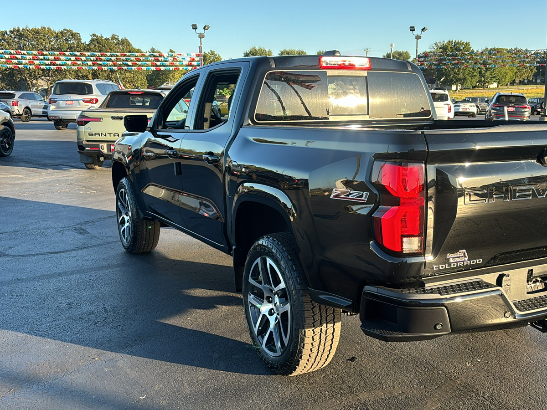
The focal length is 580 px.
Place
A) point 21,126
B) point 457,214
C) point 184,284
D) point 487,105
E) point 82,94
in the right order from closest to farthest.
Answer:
point 457,214 → point 184,284 → point 82,94 → point 21,126 → point 487,105

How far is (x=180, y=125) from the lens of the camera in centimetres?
515

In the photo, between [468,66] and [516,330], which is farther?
[468,66]

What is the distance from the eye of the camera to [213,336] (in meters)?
4.14

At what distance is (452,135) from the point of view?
2.63 m

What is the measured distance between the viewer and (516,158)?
110 inches

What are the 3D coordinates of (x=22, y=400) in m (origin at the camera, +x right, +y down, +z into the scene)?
(-1.41, 1.10, 3.32)

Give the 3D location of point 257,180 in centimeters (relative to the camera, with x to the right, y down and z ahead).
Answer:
(-10, -15, 365)

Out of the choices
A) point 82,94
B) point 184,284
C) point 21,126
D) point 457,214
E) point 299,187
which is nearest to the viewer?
point 457,214

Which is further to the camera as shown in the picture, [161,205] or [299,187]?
[161,205]

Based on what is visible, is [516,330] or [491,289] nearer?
[491,289]

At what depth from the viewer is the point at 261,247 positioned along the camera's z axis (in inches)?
140

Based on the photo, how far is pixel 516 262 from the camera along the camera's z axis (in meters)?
2.95

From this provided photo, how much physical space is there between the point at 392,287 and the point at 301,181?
2.62ft

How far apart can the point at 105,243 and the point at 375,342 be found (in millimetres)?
4025

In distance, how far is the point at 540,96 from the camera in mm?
74159

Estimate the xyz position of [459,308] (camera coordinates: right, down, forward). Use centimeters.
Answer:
(87, 48, 266)

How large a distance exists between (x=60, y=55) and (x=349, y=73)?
1805 inches

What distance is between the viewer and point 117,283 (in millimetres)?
5435

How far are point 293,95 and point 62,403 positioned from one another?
101 inches

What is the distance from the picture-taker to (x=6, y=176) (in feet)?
42.3

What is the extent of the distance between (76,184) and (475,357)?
9.65 metres

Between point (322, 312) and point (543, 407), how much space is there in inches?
50.6
